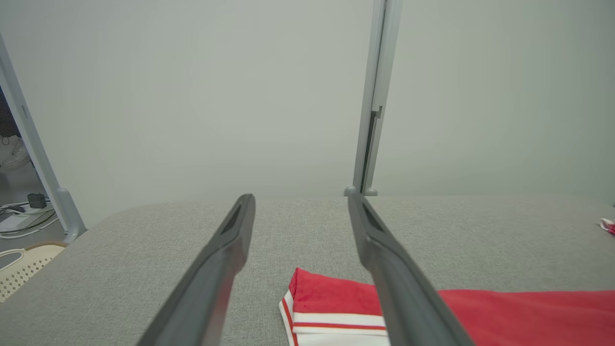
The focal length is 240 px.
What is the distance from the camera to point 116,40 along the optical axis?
0.580m

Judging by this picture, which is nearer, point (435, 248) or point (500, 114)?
point (435, 248)

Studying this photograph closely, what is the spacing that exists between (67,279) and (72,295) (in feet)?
0.128

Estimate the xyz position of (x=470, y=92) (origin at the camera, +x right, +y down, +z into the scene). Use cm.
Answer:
(46.8, -26.4, 67.2)

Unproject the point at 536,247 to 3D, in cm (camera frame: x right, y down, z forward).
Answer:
(32.5, 9.1, 32.4)

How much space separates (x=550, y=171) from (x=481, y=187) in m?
0.251

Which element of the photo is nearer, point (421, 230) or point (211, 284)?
point (211, 284)

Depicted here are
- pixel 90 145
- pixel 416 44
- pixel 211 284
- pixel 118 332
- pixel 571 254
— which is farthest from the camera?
pixel 90 145

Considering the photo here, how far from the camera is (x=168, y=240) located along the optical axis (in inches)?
13.36

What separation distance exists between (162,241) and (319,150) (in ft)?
1.683

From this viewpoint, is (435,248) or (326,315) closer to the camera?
(326,315)

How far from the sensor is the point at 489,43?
0.618m

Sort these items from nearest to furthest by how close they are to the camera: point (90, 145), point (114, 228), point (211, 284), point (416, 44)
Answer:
point (211, 284), point (114, 228), point (416, 44), point (90, 145)

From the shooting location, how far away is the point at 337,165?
76.9 cm

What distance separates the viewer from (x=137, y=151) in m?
0.710

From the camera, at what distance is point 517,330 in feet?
0.672

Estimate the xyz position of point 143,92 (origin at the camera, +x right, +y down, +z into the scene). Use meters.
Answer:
(-0.460, -0.254, 0.639)

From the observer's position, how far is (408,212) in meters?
0.416

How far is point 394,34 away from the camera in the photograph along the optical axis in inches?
23.83

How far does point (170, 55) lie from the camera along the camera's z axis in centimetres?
60.5

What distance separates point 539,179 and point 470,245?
0.765m

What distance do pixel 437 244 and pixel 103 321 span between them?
1.317ft

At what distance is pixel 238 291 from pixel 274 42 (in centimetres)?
60.3
